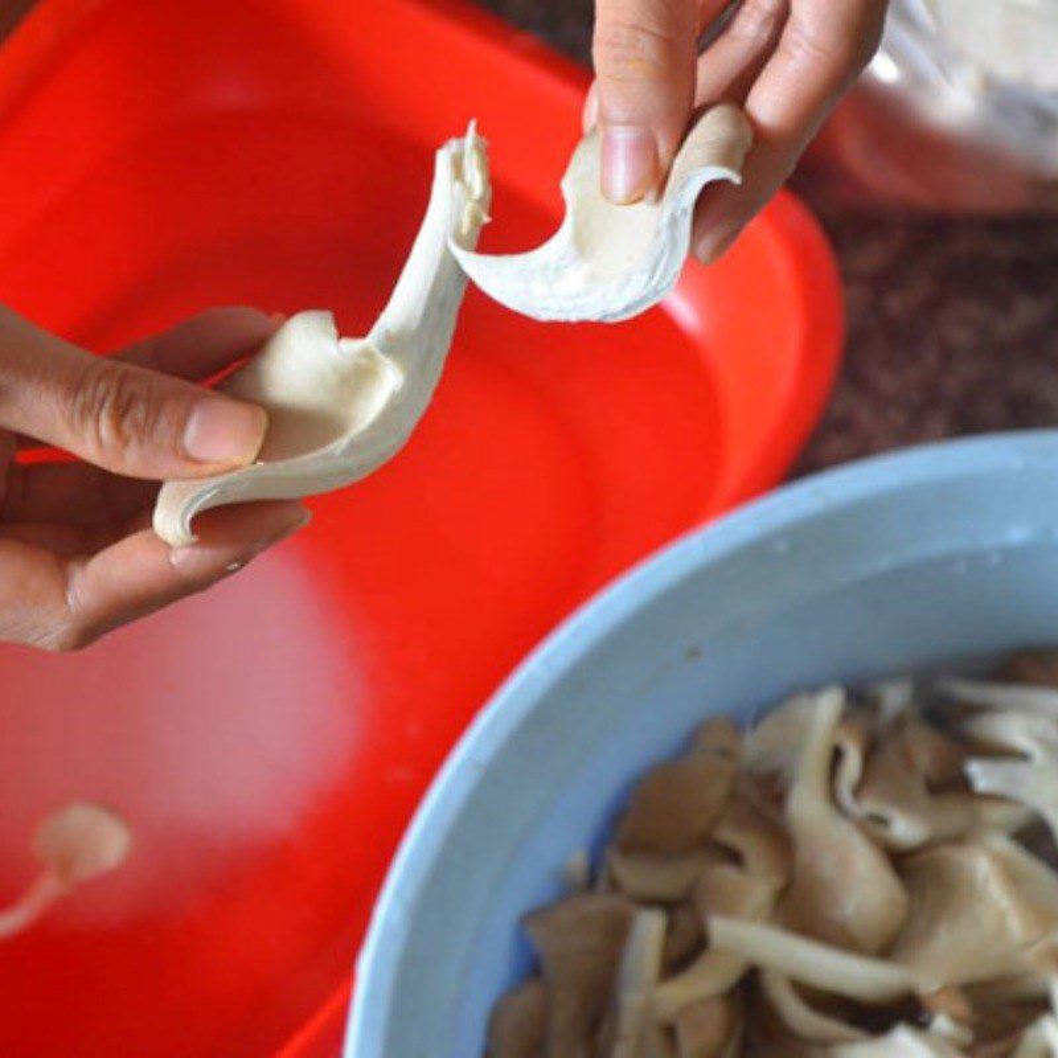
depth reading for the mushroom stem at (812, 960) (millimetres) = 516
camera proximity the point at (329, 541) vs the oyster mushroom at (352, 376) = oyster mushroom at (352, 376)
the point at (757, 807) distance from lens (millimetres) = 543
